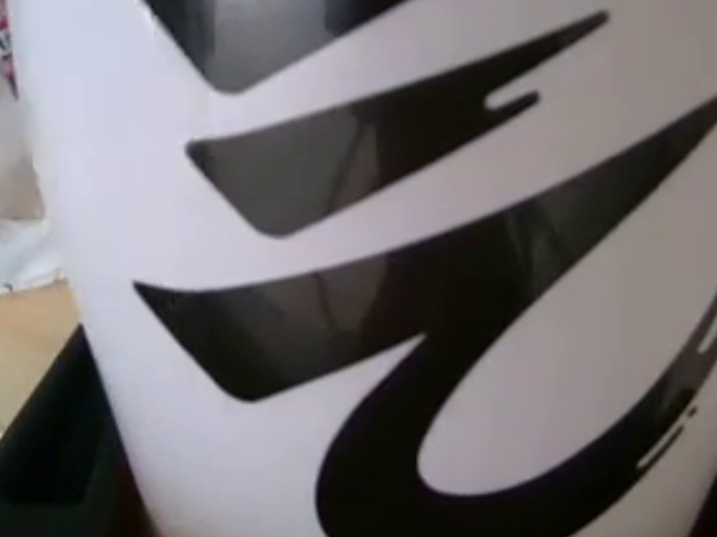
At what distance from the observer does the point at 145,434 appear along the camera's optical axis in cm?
7.5

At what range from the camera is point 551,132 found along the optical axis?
53 mm

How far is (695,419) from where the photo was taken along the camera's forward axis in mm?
70

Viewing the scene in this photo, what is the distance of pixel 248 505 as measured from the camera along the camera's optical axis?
0.071m

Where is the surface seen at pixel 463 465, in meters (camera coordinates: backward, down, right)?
(-0.065, 0.015, 0.008)

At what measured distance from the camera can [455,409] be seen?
0.062 meters

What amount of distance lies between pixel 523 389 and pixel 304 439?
0.057 feet

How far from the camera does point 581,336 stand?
6.0cm

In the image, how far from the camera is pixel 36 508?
7.7 centimetres

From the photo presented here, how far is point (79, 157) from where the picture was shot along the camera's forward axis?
6.1 cm

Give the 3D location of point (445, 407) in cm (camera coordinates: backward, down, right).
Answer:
(-6.2, 1.0, 0.6)

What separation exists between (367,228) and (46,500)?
4.9 cm

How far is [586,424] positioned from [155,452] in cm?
3.8

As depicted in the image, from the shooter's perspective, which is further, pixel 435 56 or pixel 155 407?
pixel 155 407
